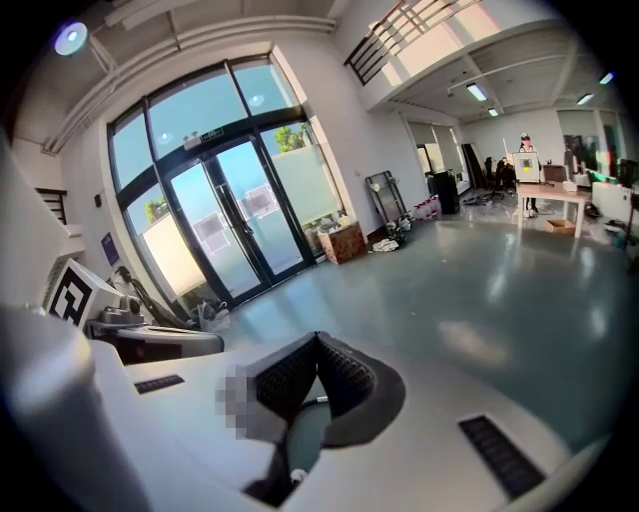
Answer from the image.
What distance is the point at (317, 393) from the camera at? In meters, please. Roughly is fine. 0.72 m
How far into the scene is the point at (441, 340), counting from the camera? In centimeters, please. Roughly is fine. 70 cm
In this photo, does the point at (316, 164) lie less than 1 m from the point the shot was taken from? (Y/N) N
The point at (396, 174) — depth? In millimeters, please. 2619 mm
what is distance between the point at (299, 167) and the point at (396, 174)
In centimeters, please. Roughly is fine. 195 cm
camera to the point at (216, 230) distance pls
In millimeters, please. 2000 mm
